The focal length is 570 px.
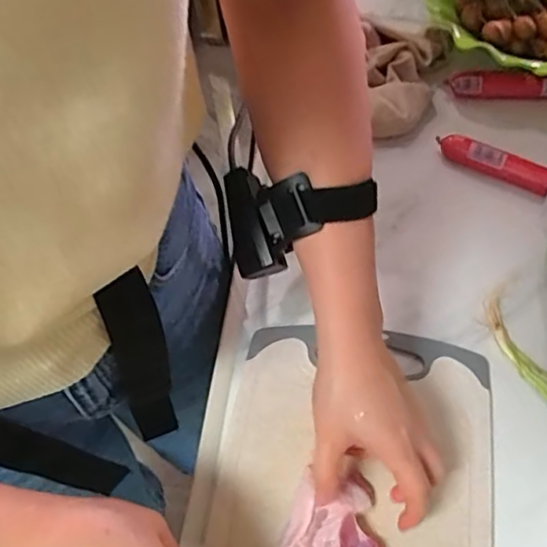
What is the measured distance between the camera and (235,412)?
44.6cm

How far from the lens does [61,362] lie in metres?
0.35

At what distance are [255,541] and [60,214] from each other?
0.26 m

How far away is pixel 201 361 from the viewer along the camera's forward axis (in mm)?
523

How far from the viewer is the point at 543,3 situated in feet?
2.06

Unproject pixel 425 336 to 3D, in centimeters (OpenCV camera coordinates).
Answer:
(13.2, 5.6, 46.9)

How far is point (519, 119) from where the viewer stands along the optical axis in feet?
1.98

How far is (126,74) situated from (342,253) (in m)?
0.17

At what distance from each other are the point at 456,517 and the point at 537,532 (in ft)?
0.20

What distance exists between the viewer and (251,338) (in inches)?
19.02

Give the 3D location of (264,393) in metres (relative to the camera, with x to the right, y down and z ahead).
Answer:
(-0.005, 0.100, 0.453)

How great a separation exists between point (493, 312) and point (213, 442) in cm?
26.4

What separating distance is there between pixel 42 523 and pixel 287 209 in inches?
8.82

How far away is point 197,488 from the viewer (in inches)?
16.44

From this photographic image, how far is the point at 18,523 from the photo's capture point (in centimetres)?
27.5

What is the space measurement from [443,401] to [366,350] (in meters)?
0.13

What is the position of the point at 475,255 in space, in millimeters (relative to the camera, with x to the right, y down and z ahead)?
(192, -14, 525)

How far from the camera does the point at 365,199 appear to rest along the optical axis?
0.37 meters
